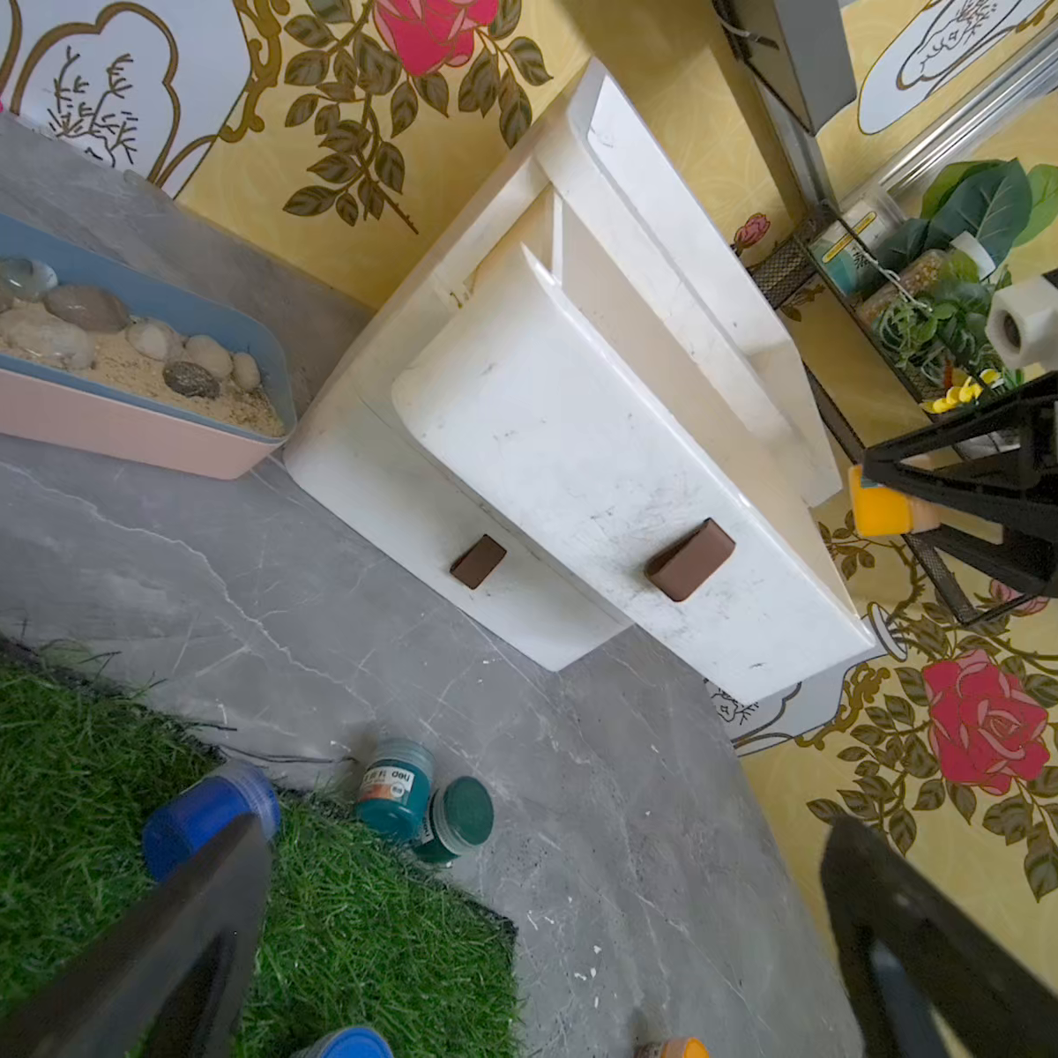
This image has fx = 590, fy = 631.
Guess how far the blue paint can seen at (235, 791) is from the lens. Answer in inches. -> Estimated at 8.6 inches.
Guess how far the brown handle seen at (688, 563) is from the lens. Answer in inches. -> Estimated at 10.0 inches.
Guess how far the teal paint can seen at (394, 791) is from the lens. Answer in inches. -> Estimated at 11.0 inches.
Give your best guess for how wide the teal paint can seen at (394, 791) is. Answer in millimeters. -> Best guess: 33 millimeters.
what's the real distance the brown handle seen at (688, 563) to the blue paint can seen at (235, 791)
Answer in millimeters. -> Around 195 millimeters.
